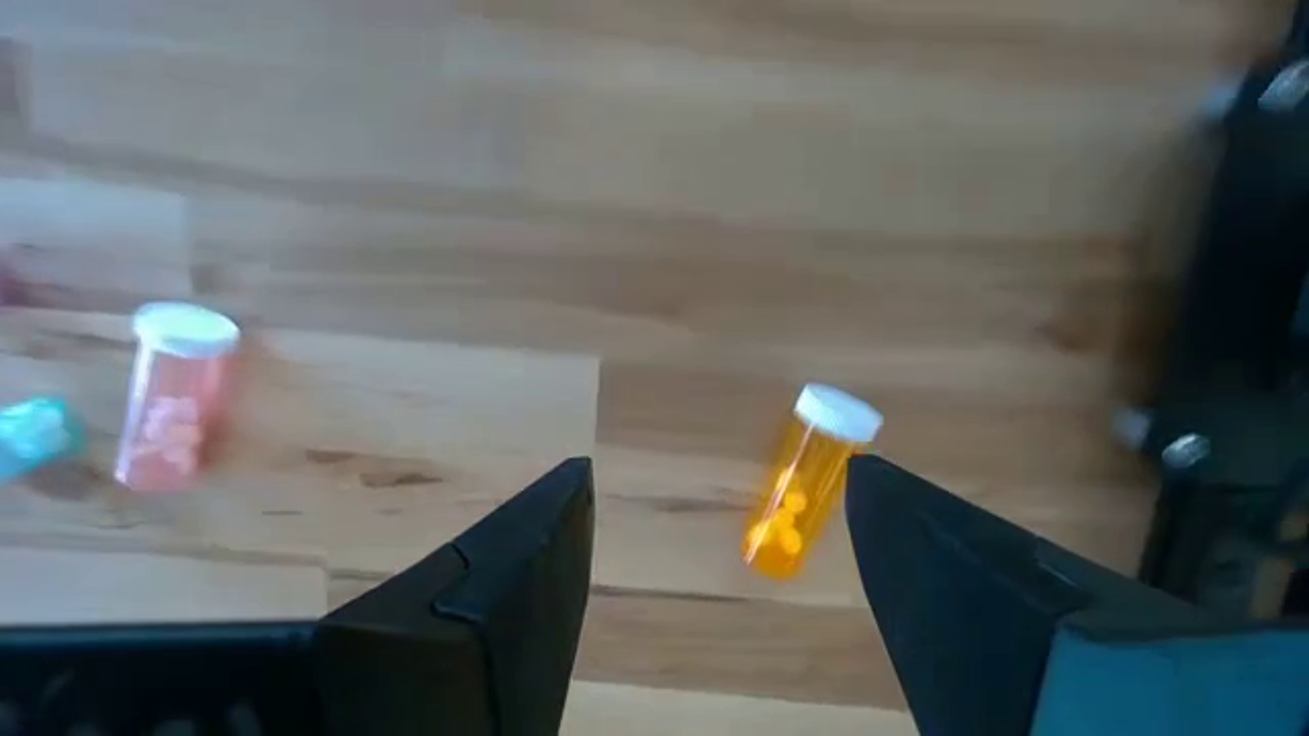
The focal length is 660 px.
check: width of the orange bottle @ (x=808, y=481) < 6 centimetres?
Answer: Yes
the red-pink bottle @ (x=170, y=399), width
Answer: 3.6 centimetres
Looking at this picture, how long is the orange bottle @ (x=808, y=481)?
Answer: 7.3 centimetres
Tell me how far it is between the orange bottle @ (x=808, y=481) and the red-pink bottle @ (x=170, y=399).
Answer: 23.4 centimetres
